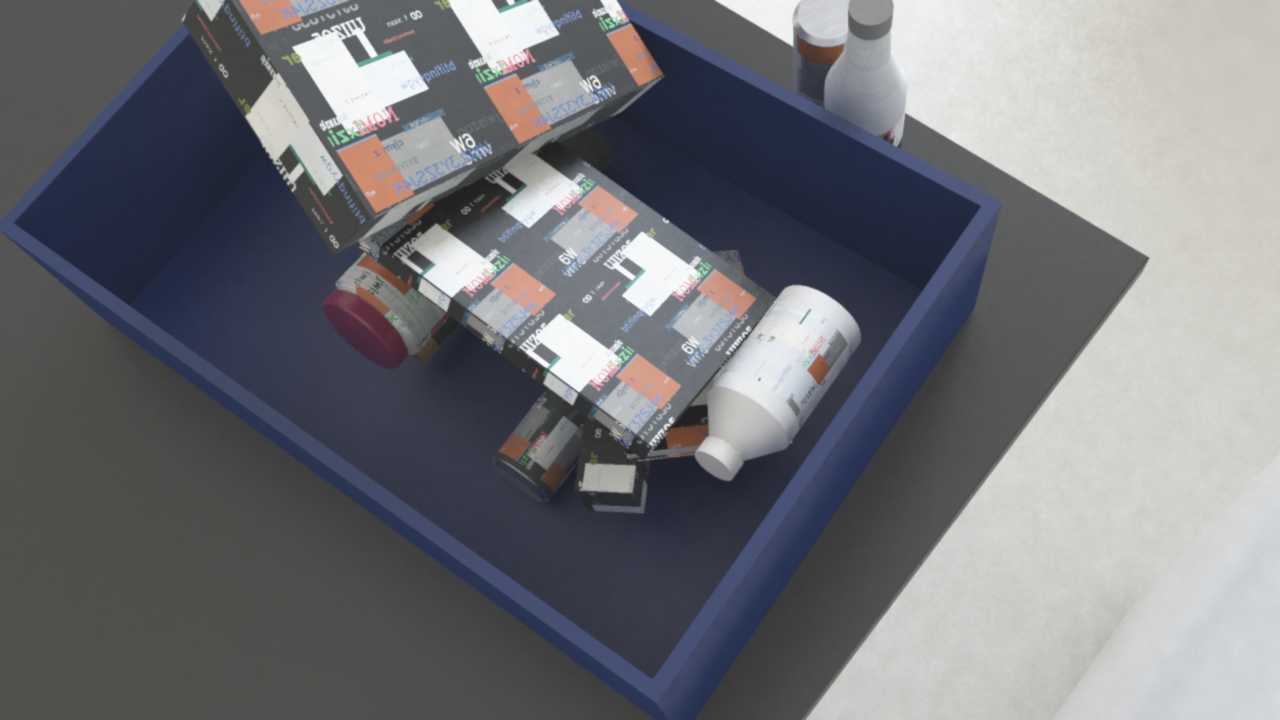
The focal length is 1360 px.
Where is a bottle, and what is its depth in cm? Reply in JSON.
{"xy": [776, 379], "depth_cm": 89.1}
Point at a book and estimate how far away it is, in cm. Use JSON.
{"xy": [579, 289], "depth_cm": 89.8}
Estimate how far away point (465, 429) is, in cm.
107.1
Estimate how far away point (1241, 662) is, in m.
0.632
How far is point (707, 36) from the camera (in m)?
1.190
